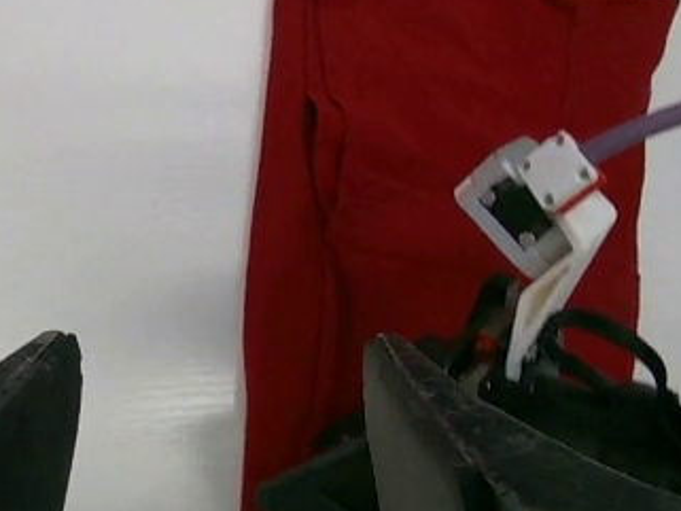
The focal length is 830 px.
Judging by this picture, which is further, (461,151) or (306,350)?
(461,151)

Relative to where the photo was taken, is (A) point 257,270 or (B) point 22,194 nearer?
(B) point 22,194

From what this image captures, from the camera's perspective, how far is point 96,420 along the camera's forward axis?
357 mm

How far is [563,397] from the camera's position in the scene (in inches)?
11.44

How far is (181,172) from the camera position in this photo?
16.00 inches

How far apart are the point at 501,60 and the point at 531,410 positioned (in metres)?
0.270

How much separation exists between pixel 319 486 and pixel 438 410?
0.231 meters

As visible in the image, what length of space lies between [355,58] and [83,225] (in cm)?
17.8

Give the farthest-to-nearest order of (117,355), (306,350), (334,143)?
(334,143) → (306,350) → (117,355)

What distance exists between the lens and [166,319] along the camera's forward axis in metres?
0.383

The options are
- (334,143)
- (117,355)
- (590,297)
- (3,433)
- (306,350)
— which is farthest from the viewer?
(590,297)

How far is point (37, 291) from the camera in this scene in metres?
0.361

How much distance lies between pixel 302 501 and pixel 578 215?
0.502 feet

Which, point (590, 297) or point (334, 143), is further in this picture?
point (590, 297)

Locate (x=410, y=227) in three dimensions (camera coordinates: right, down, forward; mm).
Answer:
(36, -14, 441)

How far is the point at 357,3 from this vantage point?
0.471 metres

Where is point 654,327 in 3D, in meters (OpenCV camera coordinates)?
(0.182, 0.042, 0.504)

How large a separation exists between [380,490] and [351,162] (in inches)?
12.44

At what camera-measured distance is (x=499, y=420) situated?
0.336ft

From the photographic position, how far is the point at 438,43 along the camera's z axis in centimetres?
48.1

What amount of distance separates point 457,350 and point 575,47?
1.027ft

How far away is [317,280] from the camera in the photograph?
41.4cm

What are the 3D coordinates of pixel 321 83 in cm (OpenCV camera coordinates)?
(-1.1, -9.2, 44.7)
